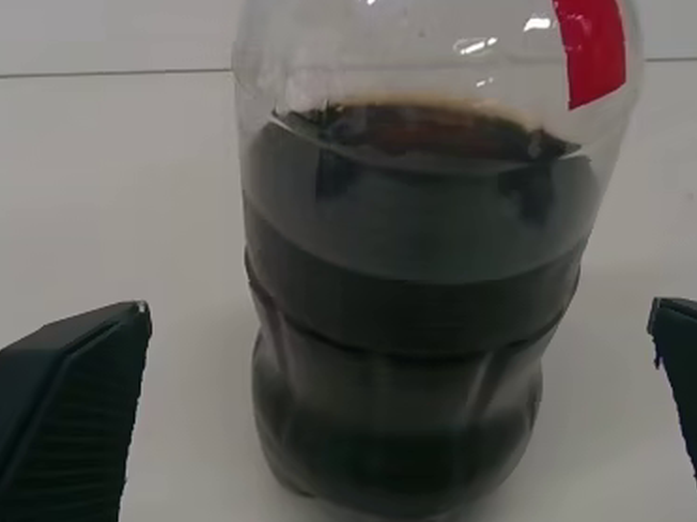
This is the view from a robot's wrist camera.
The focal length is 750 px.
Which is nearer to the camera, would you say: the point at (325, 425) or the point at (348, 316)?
The point at (348, 316)
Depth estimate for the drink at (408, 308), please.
11.6 centimetres
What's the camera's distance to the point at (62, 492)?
7.2 centimetres
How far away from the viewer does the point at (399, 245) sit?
11.1 centimetres
